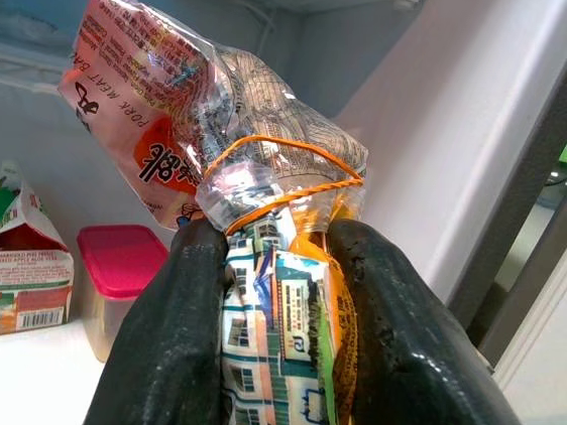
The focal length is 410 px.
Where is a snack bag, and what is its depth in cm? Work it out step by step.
Position in the image: (20, 263)
Edge pixels: (13, 332), (29, 187)
Size in pixels = √((29 − 13)² + (332 − 187)²) = 146 px
True size ≈ 10.2 cm
Depth = focal length × true size ÷ size in pixels = 410 × 10.2 ÷ 146 = 28.6 cm
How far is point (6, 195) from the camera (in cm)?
28.1
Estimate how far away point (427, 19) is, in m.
0.250
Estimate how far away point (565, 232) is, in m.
0.160
